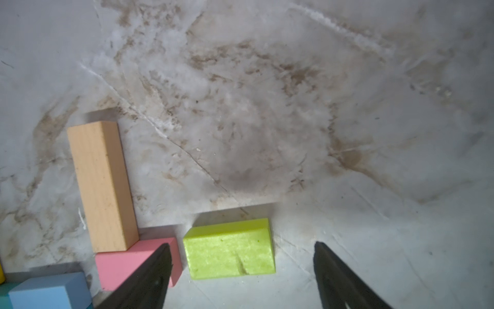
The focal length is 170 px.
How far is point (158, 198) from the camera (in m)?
0.14
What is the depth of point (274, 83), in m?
0.12
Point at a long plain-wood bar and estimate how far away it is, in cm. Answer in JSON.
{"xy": [101, 184], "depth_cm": 12.4}
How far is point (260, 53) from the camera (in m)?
0.12
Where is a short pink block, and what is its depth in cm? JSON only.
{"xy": [128, 264], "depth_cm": 12.7}
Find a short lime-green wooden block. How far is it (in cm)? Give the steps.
Position in the image: (230, 250)
Opposite edges: (186, 255), (273, 245)
Size in pixels = √((273 - 186)² + (255 - 245)²) = 88 px
Real size ≈ 6.0 cm
Distance from the camera = focal length · real size / size in pixels = 170 · 6.0 / 88 = 11.6 cm
